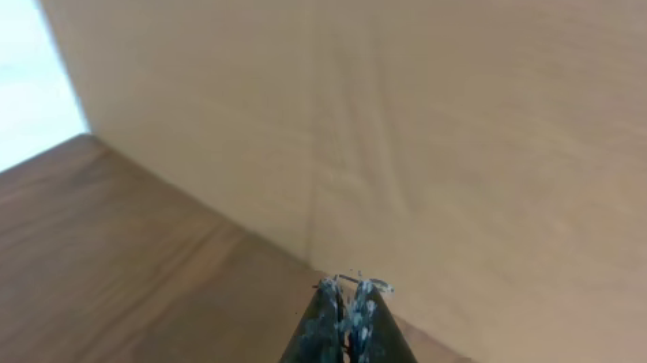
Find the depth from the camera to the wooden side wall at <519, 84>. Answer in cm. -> 25.2 centimeters
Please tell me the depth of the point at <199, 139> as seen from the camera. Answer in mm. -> 486 millimeters
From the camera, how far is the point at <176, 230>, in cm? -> 52.8 centimeters
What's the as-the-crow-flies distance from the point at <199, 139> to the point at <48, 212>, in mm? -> 218 millimeters
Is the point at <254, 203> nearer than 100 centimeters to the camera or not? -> yes
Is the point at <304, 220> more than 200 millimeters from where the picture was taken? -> yes
